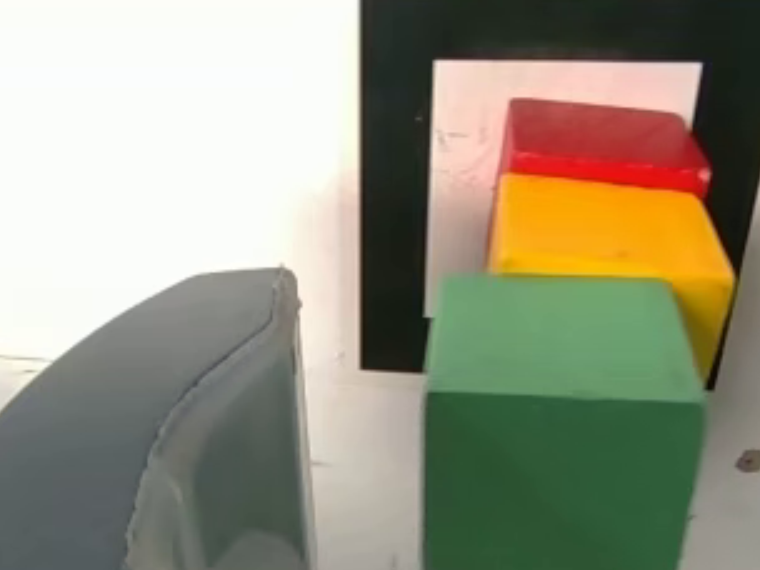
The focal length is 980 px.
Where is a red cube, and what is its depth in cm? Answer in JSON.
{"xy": [573, 141], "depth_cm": 21.2}
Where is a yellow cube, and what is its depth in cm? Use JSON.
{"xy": [556, 228], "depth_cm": 18.5}
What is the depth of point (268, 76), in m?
0.244
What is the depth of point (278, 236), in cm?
26.6
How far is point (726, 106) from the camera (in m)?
0.228
